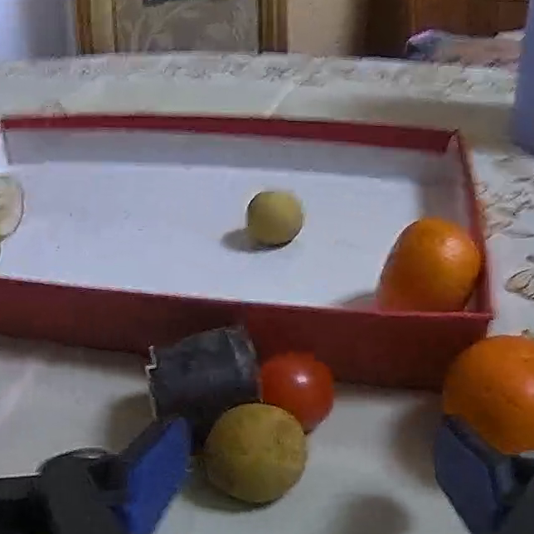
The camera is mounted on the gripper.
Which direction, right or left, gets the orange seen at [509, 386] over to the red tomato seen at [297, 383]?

left

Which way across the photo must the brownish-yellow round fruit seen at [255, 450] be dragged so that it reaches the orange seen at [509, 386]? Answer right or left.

right

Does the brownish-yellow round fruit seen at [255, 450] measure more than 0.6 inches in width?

yes

